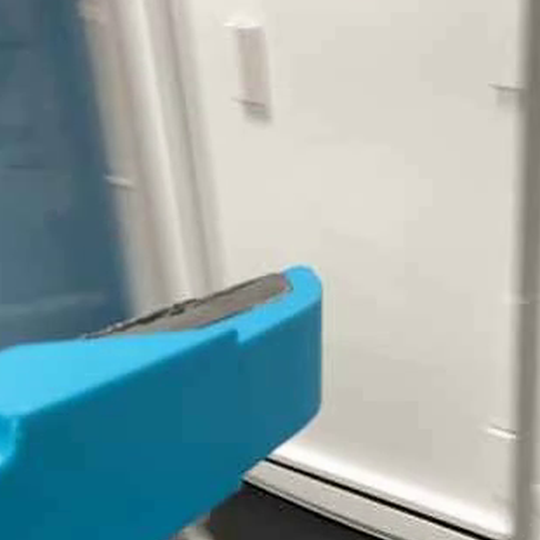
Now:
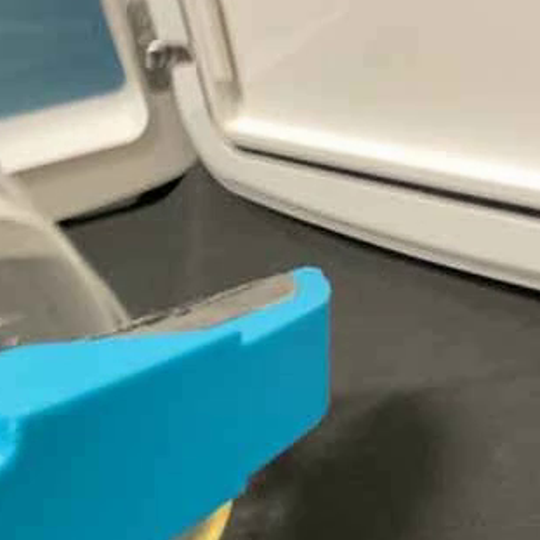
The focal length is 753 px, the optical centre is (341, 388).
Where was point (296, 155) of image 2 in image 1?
[285, 460]
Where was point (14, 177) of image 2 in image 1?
hidden
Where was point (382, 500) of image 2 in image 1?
out of view
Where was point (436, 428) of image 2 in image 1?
out of view
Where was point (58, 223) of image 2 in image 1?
hidden
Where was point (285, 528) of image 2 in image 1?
out of view
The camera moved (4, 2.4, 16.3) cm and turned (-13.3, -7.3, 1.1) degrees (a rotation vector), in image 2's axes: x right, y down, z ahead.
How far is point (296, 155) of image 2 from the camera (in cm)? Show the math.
Match in image 1: (285, 460)
Lens distortion: small
Corrected for the turn = (285, 460) rotated by (13.3, 7.3, -1.1) degrees = (381, 284)
Parallax in y = 284 - 155 = 129 px
Pixels from centre = 284 - 388 = -104 px
Depth = (focal length × move down - pixels from centre × move ahead) / parallax = (753 × 2.4 - (-104) × 16.3) / 129 = (1807.2 - (-1695.2)) / 129 = 3502.4 / 129 = 27.2 cm
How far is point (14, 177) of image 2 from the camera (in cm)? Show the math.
Match in image 1: hidden, so can't triangulate
Estimated depth ≈ 33.1 cm
